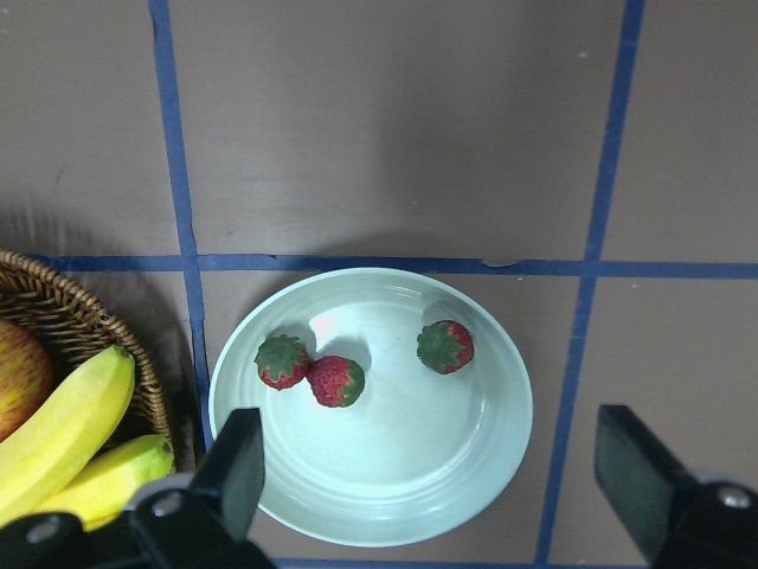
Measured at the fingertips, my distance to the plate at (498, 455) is twenty-two centimetres.
